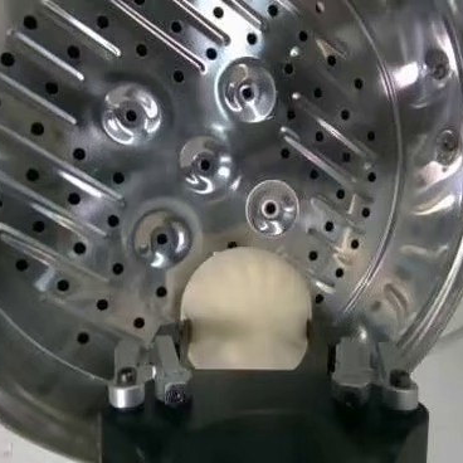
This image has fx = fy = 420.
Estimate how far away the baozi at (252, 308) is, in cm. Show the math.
Physical size ~ 7.3 cm
Endpoints: (181, 308), (311, 308)
Size in the image = 311 - 181 = 130 px
Depth = focal length * physical size / size in the image = 420 * 7.3 / 130 = 23.6 cm
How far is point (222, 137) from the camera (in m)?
0.252
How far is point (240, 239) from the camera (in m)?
0.263
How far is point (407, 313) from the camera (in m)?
0.258
